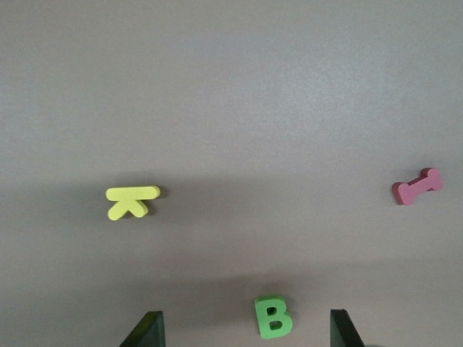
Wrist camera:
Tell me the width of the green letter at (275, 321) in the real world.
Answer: 2.3 centimeters
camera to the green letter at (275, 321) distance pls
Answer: 24.1 centimeters
